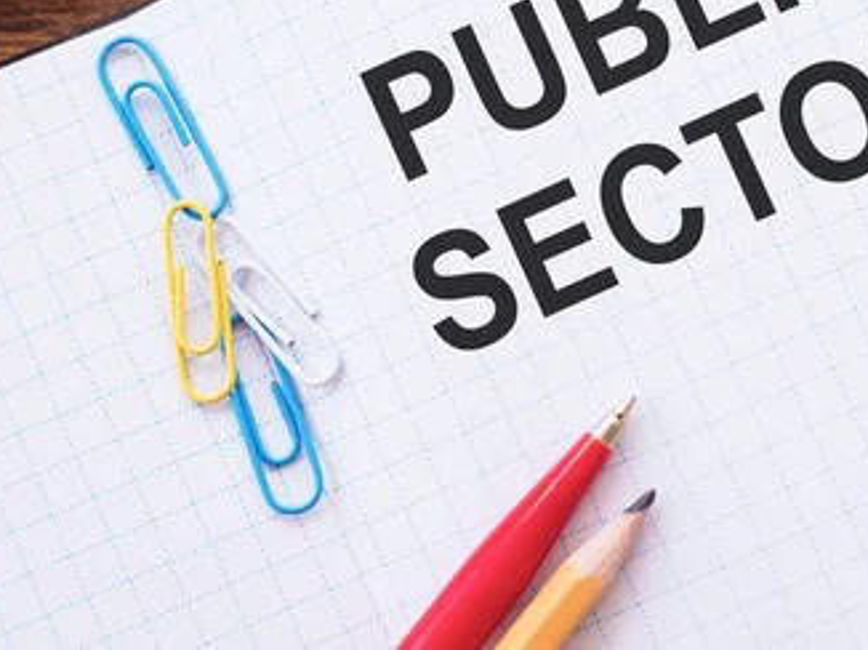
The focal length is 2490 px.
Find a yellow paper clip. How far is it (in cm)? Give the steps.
Position in the image: (214, 299)
Opposite edges: (187, 198), (211, 403)
Apparent span = sqrt((211 - 187)^2 + (403 - 198)^2) = 206 px
Actual span ≈ 2.8 cm
Distance from the camera = focal length * actual span / apparent span = 2490 * 2.8 / 206 = 33.8 cm
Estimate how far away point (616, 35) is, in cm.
34.3
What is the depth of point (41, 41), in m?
0.35
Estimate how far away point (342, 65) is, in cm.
34.4
